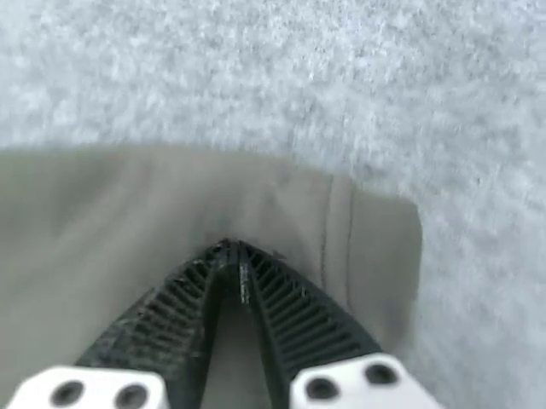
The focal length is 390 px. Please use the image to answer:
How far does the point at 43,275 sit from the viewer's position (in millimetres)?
128

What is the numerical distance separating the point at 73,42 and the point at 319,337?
122 mm

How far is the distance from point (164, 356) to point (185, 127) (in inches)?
3.00

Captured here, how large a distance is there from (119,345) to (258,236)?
0.06 meters

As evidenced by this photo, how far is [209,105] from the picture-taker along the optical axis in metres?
0.13

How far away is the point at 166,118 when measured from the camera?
0.13m

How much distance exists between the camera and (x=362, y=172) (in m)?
0.14

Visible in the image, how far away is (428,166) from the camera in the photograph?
0.457 feet

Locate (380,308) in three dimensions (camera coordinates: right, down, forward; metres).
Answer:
(0.038, 0.038, 0.134)

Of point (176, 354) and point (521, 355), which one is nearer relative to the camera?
point (176, 354)

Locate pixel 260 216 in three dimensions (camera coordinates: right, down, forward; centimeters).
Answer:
(-0.3, 0.6, 13.3)

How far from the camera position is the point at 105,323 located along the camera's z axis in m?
0.13

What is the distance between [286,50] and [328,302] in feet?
0.28

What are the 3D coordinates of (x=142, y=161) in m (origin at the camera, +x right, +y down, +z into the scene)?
(-0.043, -0.013, 0.131)

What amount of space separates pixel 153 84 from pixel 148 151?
2.3cm

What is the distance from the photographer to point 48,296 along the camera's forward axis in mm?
128

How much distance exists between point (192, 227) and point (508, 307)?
0.383ft

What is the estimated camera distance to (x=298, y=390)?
7.5cm

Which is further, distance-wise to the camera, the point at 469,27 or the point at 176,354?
the point at 469,27

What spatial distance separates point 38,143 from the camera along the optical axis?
0.13 metres

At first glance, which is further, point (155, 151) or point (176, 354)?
point (155, 151)
